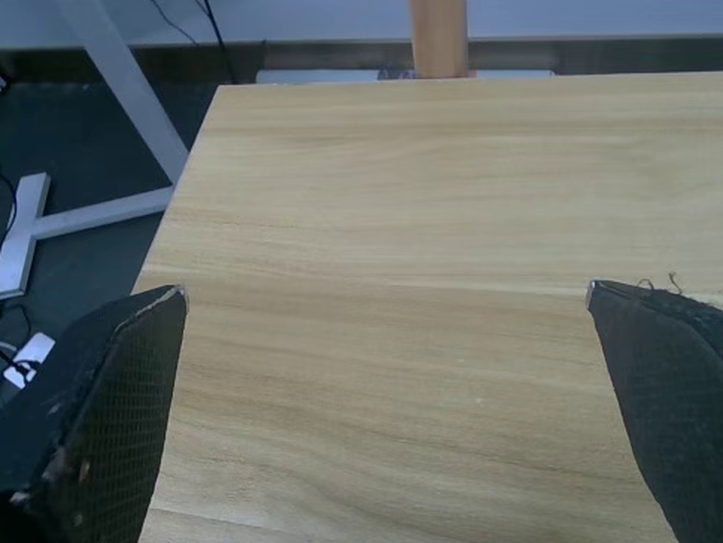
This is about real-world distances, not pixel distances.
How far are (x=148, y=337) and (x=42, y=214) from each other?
49.75 inches

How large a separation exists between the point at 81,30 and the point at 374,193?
744 mm

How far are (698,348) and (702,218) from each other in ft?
0.475

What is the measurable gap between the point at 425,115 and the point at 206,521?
0.173 m

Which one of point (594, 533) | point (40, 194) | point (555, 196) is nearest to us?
point (594, 533)

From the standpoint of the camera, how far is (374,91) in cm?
25.9

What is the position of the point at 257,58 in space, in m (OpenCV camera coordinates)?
(-0.222, -0.451, 1.212)

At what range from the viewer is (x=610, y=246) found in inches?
7.73

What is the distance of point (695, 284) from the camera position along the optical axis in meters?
0.184

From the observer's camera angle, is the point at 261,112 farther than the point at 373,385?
Yes

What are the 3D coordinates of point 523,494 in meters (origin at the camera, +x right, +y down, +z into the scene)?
(0.043, 0.059, 0.159)

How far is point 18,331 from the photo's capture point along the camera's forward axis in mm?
1044

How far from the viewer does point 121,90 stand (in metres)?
0.870

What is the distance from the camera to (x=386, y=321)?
195 mm

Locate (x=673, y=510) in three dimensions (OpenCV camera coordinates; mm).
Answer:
(43, 33, 82)

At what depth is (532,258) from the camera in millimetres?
198

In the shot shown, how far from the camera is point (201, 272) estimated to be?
22.2 centimetres

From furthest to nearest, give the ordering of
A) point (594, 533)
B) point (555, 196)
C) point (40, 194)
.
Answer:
point (40, 194) → point (555, 196) → point (594, 533)

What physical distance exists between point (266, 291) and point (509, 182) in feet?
0.323

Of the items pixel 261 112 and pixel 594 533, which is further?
pixel 261 112

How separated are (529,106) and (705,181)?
0.071 metres

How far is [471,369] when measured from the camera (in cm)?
18.0

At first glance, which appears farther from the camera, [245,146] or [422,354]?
[245,146]
